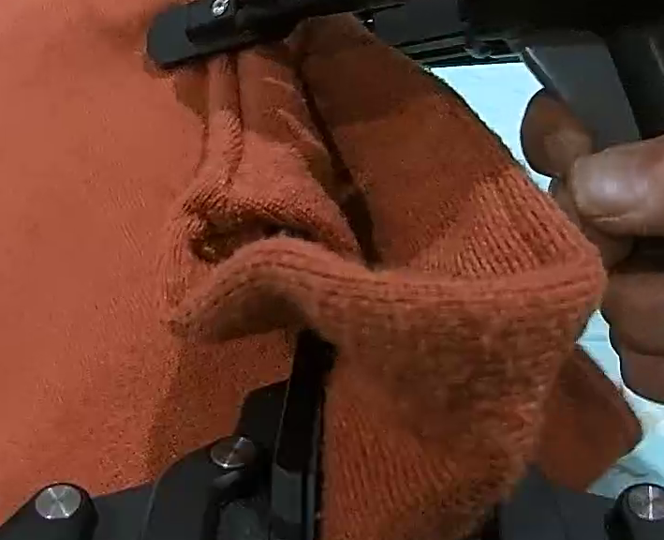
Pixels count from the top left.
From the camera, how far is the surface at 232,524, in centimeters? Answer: 8.1 centimeters.
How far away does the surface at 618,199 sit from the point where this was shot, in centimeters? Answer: I'd say 10.3 centimeters.
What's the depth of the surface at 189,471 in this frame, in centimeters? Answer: 8.4 centimeters from the camera.
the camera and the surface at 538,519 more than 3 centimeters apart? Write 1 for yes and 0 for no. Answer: 1
